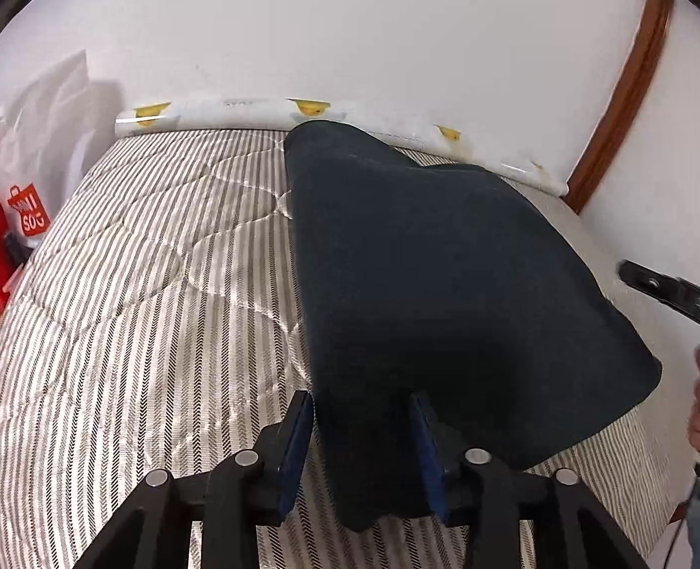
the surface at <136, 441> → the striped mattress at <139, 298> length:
94 mm
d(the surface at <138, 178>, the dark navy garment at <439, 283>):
314 mm
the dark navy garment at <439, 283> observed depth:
169 mm
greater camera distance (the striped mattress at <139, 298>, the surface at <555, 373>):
the striped mattress at <139, 298>
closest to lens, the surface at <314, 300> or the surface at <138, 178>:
the surface at <314, 300>
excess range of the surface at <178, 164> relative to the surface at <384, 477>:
191 mm
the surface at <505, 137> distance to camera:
530 mm
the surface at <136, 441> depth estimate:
110 mm
